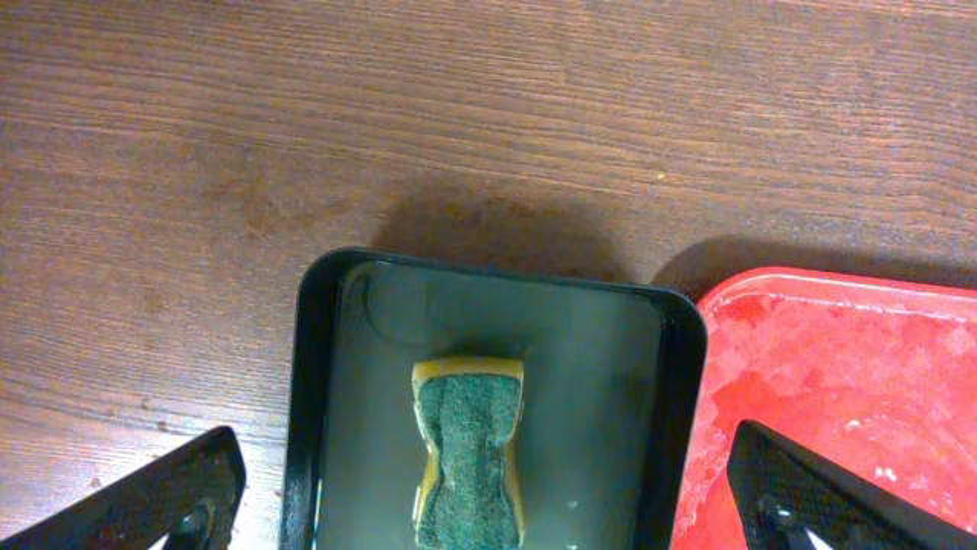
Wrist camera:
Operator: What side-to-side motion aligns the claw with the red tray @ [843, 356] in centimetres?
Robot: right by 19.0
Operator: Straight-line distance, gripper fingertips to the sponge in centimetres? Digits only.
Robot: 14.5
Operator: Distance from the jaw tips to the red tray along the approach axis in centimetres? Digits only.
Robot: 14.7
